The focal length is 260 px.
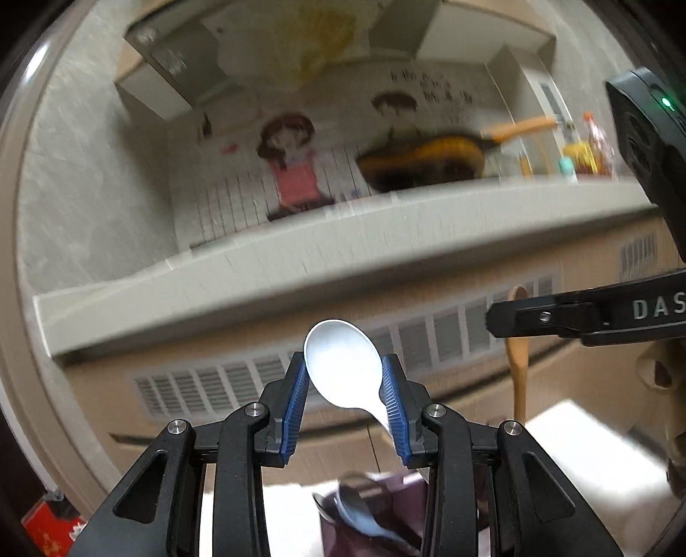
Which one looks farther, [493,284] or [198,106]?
[198,106]

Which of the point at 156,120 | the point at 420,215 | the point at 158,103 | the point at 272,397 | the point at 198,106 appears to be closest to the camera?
the point at 272,397

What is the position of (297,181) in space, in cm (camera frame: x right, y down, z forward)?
(-14.6, -34.3, 77.6)

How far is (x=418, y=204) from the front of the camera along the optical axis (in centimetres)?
21.7

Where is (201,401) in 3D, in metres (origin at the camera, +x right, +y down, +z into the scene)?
(-0.165, 0.130, 0.255)

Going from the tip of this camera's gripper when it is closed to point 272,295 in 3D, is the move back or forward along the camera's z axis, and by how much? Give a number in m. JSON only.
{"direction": "forward", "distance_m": 0.095}

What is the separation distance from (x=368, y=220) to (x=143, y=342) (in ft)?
0.95

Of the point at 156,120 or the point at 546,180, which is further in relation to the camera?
the point at 156,120

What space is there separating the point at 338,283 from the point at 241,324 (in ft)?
0.35

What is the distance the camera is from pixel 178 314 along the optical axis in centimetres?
21.8

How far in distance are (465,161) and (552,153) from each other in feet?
2.05

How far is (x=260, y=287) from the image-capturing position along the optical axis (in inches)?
8.63

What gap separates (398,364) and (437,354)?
176mm

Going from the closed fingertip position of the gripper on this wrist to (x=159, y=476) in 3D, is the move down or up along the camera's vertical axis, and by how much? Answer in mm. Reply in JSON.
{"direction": "down", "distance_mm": 18}

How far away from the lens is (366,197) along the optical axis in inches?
31.21

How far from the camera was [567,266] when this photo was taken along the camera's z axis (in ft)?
0.85

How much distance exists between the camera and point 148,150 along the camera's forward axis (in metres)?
0.60

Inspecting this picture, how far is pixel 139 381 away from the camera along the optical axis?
0.816 ft

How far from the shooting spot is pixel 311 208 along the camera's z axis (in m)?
0.79

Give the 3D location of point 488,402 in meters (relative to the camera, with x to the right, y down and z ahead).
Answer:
(0.183, 0.143, 0.276)

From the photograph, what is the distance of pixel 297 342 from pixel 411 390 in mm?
177

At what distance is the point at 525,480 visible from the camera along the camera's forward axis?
4.1 centimetres

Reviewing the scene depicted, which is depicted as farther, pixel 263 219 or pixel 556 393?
pixel 263 219

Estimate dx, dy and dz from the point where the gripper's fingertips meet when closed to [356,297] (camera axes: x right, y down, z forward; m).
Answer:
(0.012, -0.028, 0.119)

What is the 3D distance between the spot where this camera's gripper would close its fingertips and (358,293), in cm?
12.4

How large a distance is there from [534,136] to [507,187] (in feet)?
2.94

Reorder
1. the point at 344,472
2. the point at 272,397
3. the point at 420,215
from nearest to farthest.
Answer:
the point at 272,397 < the point at 420,215 < the point at 344,472
